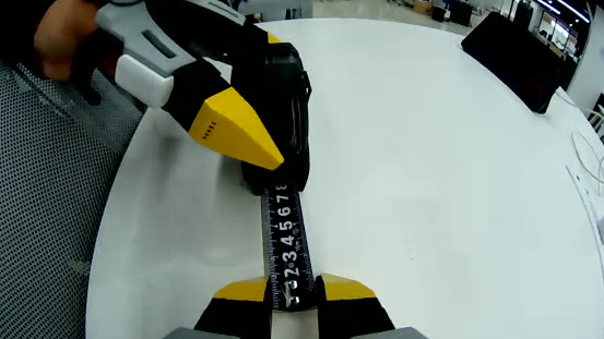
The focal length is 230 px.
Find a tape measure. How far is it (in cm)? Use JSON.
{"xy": [286, 255], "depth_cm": 12.1}
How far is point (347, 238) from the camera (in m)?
0.14
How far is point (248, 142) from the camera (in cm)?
10.8
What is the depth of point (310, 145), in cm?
19.0
